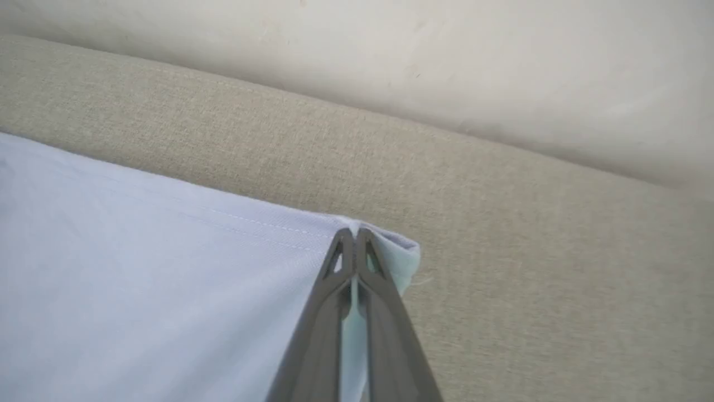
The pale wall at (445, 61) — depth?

Around 28.7 cm.

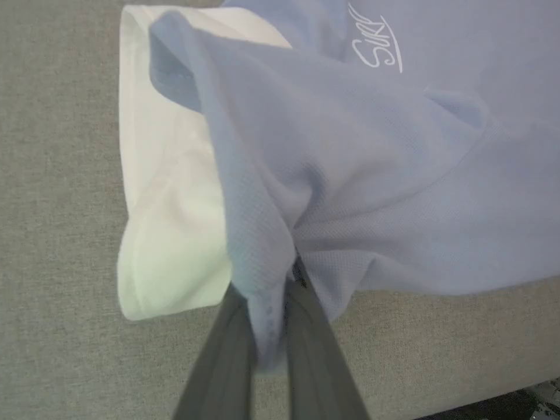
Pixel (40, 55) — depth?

Around 17.9 cm.

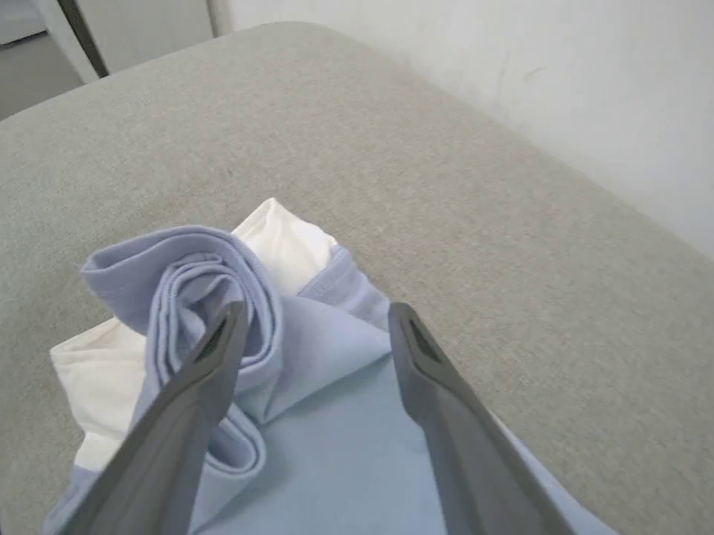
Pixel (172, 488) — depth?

Around 5.7 cm.

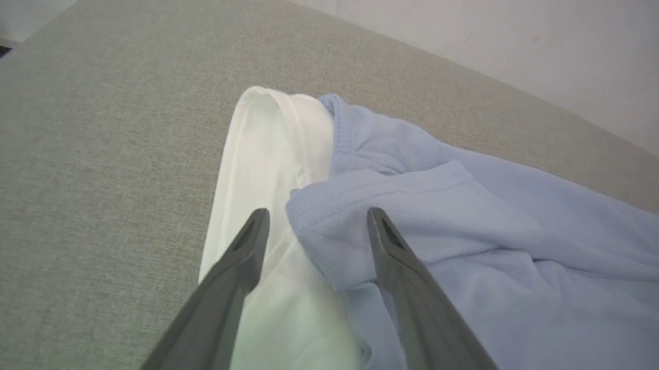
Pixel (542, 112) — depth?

Around 33.9 cm.

